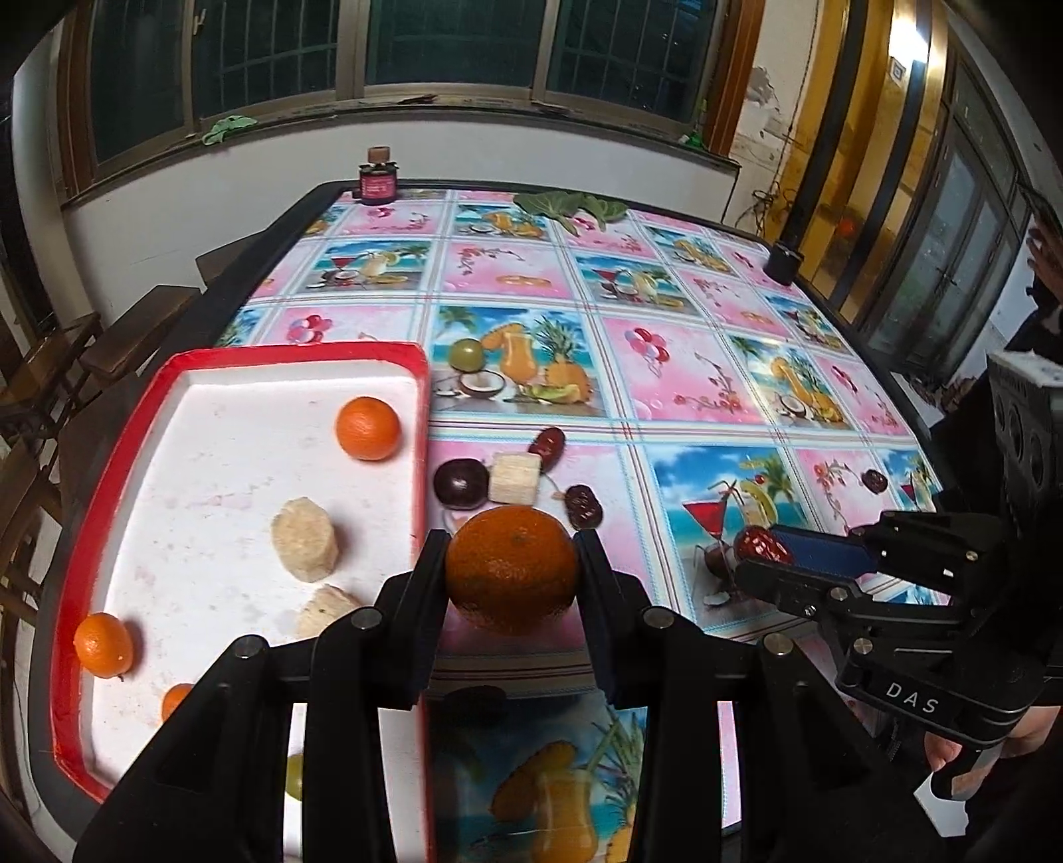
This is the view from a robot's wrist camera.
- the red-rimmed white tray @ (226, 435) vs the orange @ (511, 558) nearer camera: the orange
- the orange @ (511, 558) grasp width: 0.03 m
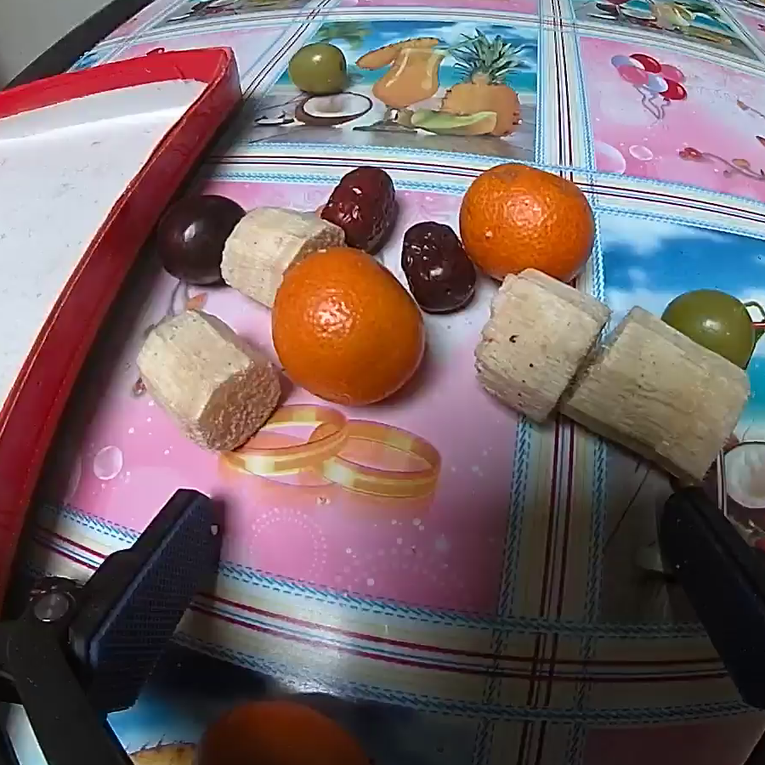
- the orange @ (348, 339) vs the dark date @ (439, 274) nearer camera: the orange
